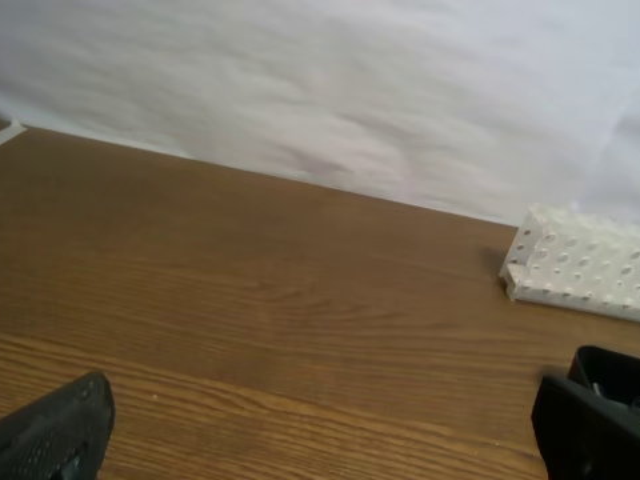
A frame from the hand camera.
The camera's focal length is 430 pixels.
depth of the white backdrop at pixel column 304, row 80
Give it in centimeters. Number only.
57.3
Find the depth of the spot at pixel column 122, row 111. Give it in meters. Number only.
0.631
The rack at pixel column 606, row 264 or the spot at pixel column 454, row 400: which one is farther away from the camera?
rack at pixel column 606, row 264
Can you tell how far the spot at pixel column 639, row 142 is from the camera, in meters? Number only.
0.556
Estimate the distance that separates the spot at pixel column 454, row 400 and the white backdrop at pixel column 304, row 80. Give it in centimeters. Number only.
43.2
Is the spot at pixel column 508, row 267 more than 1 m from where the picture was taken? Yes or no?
No.
